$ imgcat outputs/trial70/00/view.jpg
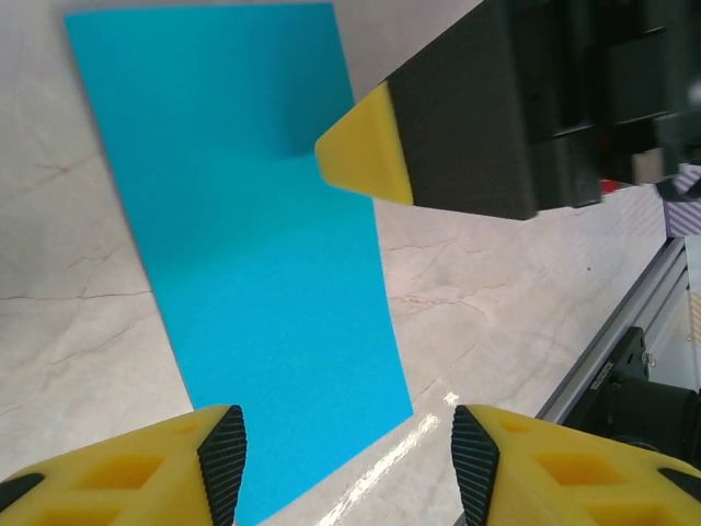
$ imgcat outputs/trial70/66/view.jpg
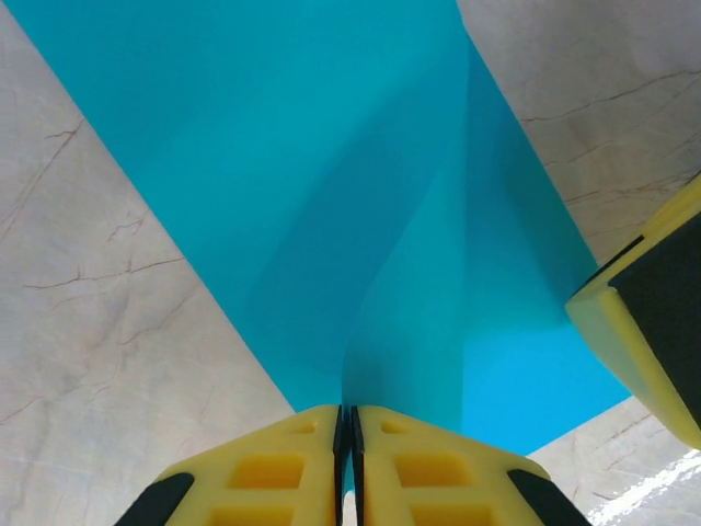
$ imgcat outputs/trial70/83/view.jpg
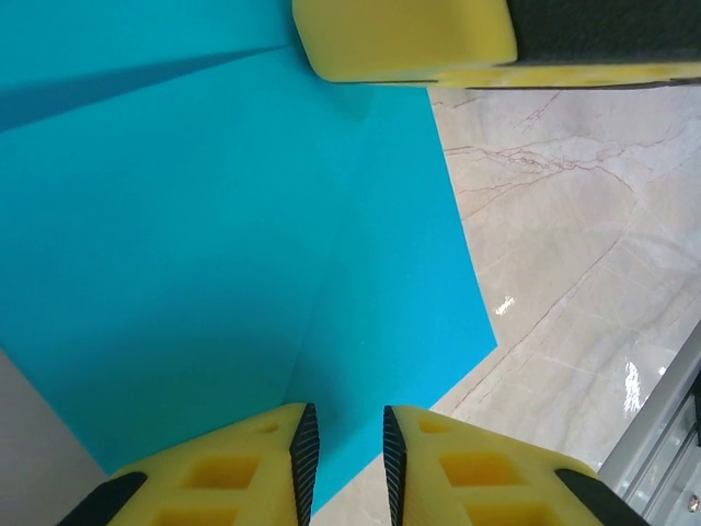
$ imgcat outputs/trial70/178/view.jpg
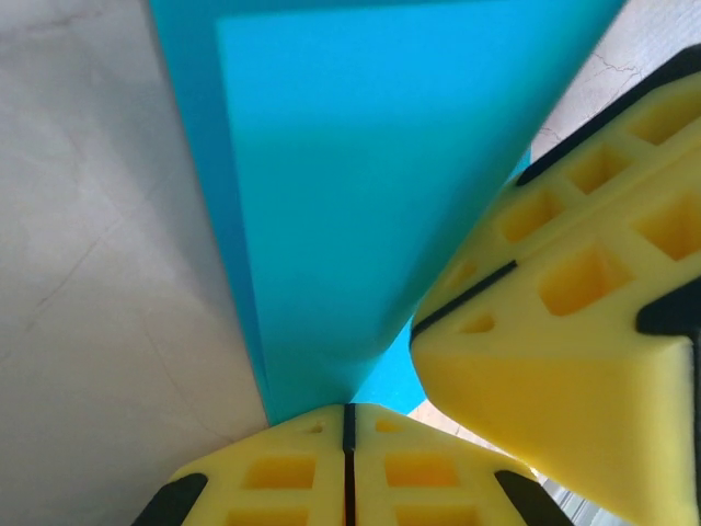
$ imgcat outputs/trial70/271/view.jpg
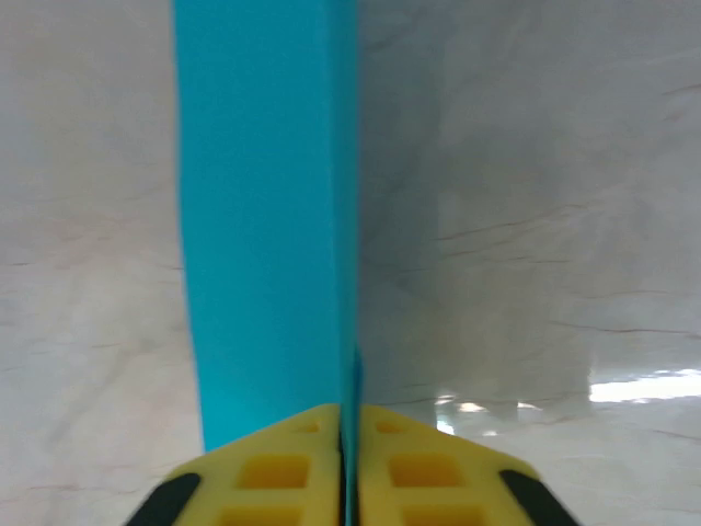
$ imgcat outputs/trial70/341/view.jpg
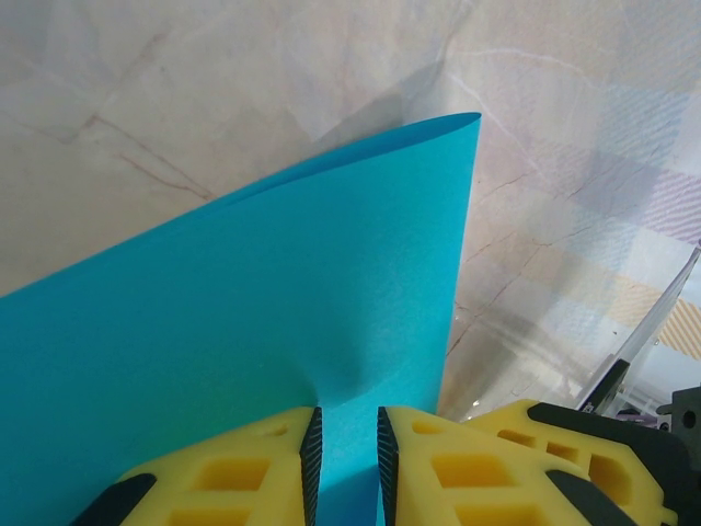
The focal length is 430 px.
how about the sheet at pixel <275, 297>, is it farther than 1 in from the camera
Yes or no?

yes

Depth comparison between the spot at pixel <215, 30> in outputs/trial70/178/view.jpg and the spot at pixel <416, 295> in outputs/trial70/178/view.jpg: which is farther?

The spot at pixel <416, 295> in outputs/trial70/178/view.jpg, it's more distant.

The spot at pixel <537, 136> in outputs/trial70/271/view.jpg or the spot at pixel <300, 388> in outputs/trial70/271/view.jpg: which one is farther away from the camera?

It would be the spot at pixel <300, 388> in outputs/trial70/271/view.jpg.

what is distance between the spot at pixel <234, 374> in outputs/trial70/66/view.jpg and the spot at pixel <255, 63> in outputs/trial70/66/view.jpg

3.4 in

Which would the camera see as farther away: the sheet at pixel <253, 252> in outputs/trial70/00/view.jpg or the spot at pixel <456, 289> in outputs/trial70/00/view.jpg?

The spot at pixel <456, 289> in outputs/trial70/00/view.jpg is the more distant one.

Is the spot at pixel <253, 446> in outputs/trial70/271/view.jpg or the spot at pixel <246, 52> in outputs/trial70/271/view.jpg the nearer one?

The spot at pixel <253, 446> in outputs/trial70/271/view.jpg is closer.

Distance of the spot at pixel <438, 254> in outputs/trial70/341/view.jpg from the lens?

I'd estimate 3.5 in.

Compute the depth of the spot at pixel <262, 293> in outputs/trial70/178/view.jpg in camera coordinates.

Its depth is about 2.8 in.

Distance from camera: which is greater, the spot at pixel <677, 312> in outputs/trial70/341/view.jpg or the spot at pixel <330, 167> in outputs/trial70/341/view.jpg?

The spot at pixel <677, 312> in outputs/trial70/341/view.jpg is more distant.

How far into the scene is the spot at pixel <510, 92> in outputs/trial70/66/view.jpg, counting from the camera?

Somewhere near 4.4 in.

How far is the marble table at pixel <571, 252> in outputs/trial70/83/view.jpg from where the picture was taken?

It's roughly 5.7 in from the lens.

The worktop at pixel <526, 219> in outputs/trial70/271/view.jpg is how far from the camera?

The camera is 3.9 in from the worktop at pixel <526, 219> in outputs/trial70/271/view.jpg.

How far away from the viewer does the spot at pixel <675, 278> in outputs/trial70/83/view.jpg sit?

It's roughly 7.9 in from the lens.

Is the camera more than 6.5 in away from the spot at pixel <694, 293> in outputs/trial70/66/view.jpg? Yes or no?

no

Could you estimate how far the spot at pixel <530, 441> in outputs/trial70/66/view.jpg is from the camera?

Looks like 4.9 in.

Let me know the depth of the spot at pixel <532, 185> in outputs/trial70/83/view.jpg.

Roughly 5.0 in from the viewpoint.

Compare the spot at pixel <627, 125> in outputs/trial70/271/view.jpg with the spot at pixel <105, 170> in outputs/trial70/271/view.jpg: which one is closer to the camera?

Pretty sure it's the spot at pixel <627, 125> in outputs/trial70/271/view.jpg.

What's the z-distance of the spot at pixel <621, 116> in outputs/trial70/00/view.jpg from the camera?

Roughly 4.2 in from the viewpoint.

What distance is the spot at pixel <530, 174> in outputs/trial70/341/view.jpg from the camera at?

I'd estimate 4.5 in.

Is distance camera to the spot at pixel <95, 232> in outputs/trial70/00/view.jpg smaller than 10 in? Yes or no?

yes

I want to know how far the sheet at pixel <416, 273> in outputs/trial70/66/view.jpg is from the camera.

4.6 in or so.

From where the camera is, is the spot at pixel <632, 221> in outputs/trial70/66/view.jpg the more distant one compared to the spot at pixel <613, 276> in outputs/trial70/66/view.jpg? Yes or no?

yes

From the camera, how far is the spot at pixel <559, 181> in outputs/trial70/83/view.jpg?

Roughly 5.3 in from the viewpoint.

